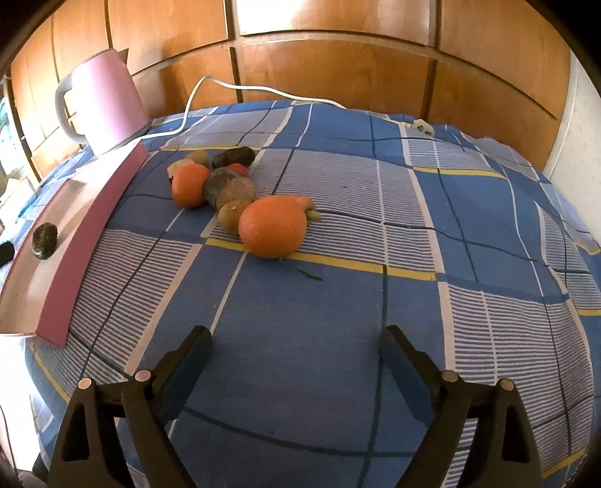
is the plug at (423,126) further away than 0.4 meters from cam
No.

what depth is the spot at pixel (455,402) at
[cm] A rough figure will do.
5 centimeters.

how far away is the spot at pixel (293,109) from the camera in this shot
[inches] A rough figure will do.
13 inches.

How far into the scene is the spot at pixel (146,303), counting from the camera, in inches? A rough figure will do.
5 inches.

